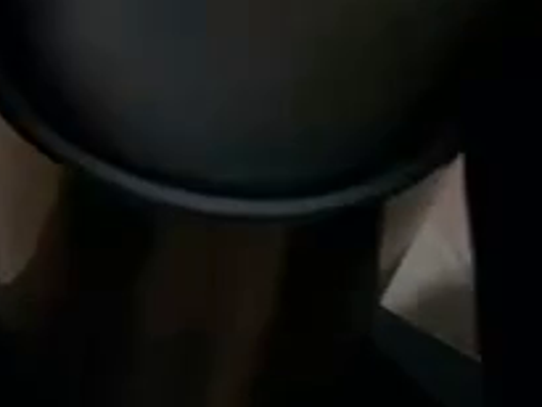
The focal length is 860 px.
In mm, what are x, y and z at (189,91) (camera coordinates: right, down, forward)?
(-6, -8, 60)

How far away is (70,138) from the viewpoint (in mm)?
64

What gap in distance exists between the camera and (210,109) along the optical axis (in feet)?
0.199

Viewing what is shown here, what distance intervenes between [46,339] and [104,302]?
0.011 metres

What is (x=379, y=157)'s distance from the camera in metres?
0.067

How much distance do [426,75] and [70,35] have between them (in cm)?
2.4

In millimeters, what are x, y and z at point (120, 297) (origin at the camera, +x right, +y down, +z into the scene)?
(-13, 8, 71)

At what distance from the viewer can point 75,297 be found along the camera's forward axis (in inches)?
2.89

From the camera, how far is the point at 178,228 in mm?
66

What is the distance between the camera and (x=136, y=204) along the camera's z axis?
0.211 feet

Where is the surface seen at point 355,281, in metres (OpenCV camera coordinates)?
(0.007, 0.007, 0.076)

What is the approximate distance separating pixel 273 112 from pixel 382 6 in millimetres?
11

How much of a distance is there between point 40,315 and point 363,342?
3.4 centimetres

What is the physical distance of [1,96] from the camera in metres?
0.063

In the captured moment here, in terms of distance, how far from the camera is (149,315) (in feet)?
0.237

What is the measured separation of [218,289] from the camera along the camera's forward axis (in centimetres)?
7.0
